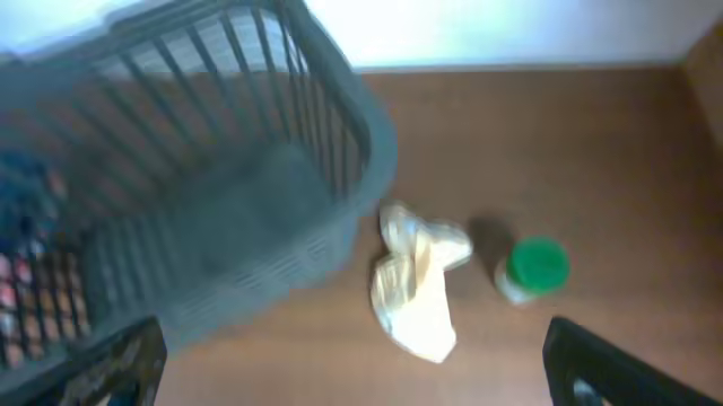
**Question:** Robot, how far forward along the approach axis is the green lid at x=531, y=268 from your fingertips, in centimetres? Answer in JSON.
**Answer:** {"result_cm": 28.8}

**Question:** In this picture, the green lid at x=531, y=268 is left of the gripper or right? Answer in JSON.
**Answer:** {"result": "right"}

